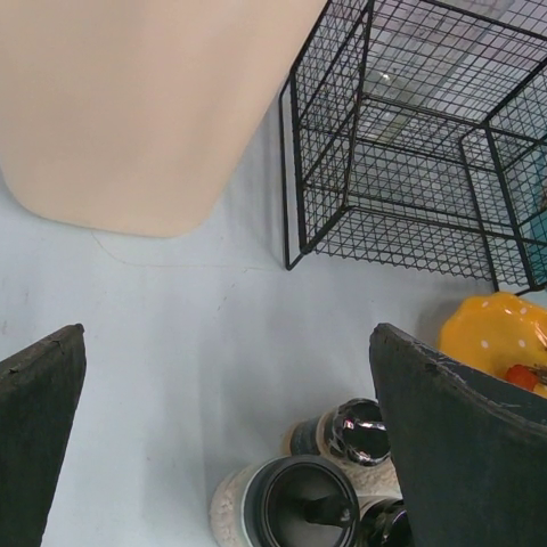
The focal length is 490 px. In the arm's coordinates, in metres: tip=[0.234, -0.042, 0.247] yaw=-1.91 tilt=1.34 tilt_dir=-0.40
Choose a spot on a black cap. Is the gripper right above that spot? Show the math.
Black cap: at (300, 500)
Going straight down, the gripper lands at: (143, 444)
Error right in the picture ≈ 0.076 m
Error up in the picture ≈ -0.041 m
Picture right, in the arm's axes = (cos(yaw), sin(yaw)) = (cos(-1.91), sin(-1.91)) = (-0.333, -0.943)
Picture up, in the arm's axes = (-sin(yaw), cos(yaw)) = (0.943, -0.333)
Move = error right × picture right + error up × picture up = 0.076 × (-0.333, -0.943) + (-0.041) × (0.943, -0.333) = (-0.064, -0.058) m
New position = tip + move = (0.234, -0.042) + (-0.064, -0.058) = (0.170, -0.100) m
Length of the move = √((-0.064)² + (-0.058)²) = 0.086 m
Lined up (within 0.02 m)? 0.086 ≥ 0.02, so no
